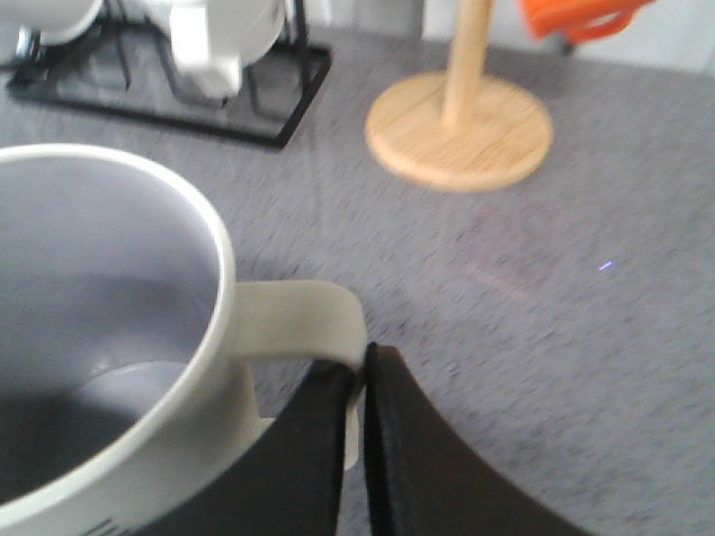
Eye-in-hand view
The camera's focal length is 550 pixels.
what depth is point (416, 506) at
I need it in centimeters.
Maybe 6.2 cm.
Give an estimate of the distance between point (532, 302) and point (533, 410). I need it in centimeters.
That's roughly 6.6 cm.
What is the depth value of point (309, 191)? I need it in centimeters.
Approximately 37.5 cm.
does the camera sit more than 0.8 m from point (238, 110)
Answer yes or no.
no
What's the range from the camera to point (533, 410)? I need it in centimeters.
Approximately 27.2 cm.
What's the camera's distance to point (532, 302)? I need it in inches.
12.4 in or so.
